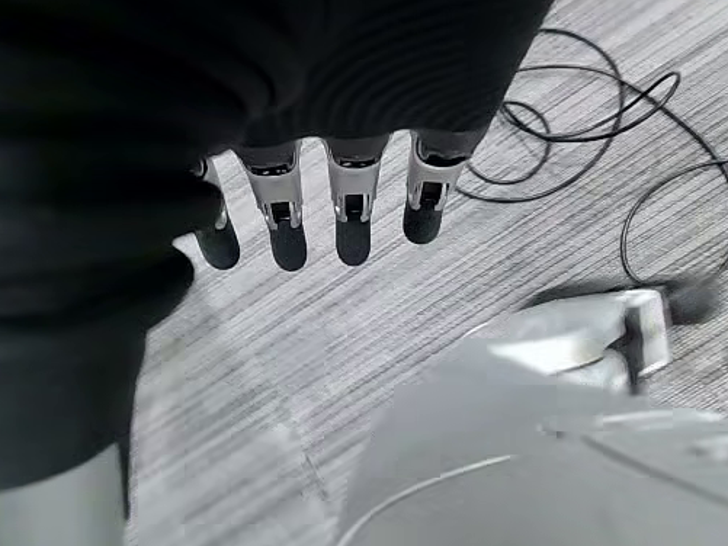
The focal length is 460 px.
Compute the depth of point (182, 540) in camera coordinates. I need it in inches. 26.7 inches.
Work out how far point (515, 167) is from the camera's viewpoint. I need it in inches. 25.4 inches.
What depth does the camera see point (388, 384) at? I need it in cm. 63.6 centimeters.
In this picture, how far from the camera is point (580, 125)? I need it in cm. 63.1 centimeters.
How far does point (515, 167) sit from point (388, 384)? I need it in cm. 34.7 centimeters.
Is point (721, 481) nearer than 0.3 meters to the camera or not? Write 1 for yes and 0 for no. 1
